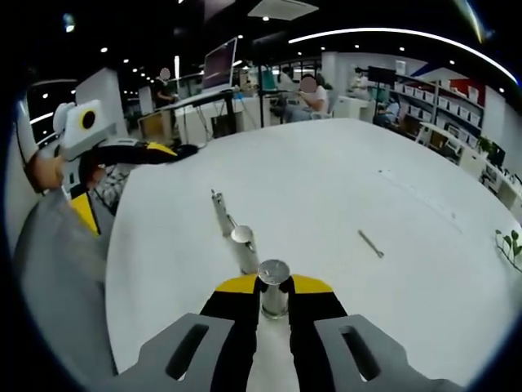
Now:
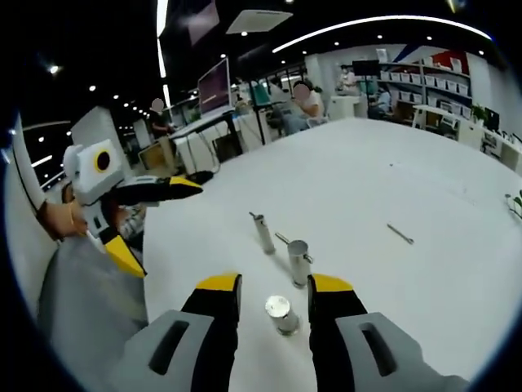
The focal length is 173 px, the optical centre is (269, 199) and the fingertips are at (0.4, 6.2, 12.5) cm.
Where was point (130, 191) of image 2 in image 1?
[109, 151]
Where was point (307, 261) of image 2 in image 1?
[249, 250]
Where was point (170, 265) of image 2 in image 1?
[136, 230]
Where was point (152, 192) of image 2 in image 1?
[130, 154]
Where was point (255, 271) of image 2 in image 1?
[210, 252]
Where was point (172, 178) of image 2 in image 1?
[151, 143]
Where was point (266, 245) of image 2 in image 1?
[223, 227]
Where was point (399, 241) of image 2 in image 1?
[369, 251]
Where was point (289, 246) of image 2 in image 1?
[236, 230]
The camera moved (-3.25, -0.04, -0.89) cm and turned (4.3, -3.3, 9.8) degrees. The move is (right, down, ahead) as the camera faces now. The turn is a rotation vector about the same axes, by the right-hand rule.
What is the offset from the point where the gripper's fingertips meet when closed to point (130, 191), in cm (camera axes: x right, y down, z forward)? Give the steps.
Same point in image 1: (109, 151)
Lens distortion: too large to triangulate
Estimated depth ≈ 18.3 cm
Right of the camera ≈ -19.3 cm
Down from the camera ≈ -1.1 cm
From the fingertips = (right, down, depth) - fingertips = (-19.3, -1.1, 18.3) - (0.4, 6.2, 12.5) = (-19.7, -7.3, 5.8) cm
Between the fingers? no
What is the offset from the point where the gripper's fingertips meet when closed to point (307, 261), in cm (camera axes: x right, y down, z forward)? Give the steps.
Same point in image 1: (249, 250)
Lens distortion: small
Without the rotation = (249, 250) rotated by (-4.3, 3.3, -9.8) degrees = (269, 266)
Parallax in x = 269 - 307 = -38 px
Pixels from centre = 269 - 269 = 0 px
Depth = (focal length × move right - pixels from centre × move ahead) / parallax = (173 × (-3.25) - 0 × (-0.89)) / (-38) = (-562.25 - 0) / (-38) = -562.25 / (-38) = 14.8 cm
Right of the camera ≈ 3.4 cm
Down from the camera ≈ 5.6 cm
From the fingertips = (right, down, depth) - fingertips = (3.4, 5.6, 14.8) - (0.4, 6.2, 12.5) = (3.0, -0.6, 2.3) cm
Between the fingers? no
